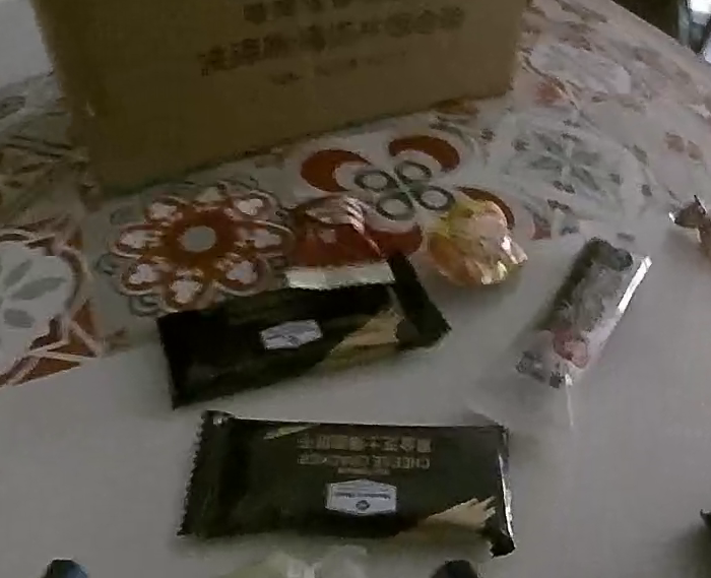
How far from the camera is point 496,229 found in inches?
8.95

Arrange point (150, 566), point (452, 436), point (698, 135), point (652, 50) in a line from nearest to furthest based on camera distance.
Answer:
point (150, 566) → point (452, 436) → point (698, 135) → point (652, 50)

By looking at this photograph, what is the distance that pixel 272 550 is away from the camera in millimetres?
154

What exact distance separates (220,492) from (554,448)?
101 millimetres

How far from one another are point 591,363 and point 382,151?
0.141 m

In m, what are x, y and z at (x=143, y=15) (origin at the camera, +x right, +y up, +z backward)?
(-0.075, 0.108, -0.214)

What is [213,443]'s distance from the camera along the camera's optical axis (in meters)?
0.173

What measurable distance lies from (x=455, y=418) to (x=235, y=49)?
0.555ft

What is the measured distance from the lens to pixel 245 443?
0.172 m

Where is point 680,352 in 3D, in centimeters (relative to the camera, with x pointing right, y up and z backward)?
(12.2, -1.8, -21.1)

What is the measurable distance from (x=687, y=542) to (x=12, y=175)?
0.335 meters

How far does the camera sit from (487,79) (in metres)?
0.322

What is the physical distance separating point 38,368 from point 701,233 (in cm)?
28.0

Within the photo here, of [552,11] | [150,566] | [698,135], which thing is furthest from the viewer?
[552,11]

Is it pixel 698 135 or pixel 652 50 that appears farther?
pixel 652 50

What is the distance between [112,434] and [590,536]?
14.8cm

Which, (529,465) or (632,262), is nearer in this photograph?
(529,465)

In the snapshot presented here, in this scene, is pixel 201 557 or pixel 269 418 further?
pixel 269 418

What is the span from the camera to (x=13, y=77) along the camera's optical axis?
15.21 inches

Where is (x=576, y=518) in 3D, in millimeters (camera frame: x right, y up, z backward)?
(66, -63, -164)

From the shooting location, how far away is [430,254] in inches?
8.59

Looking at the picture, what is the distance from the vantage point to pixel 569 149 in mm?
303

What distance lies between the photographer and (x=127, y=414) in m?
0.185
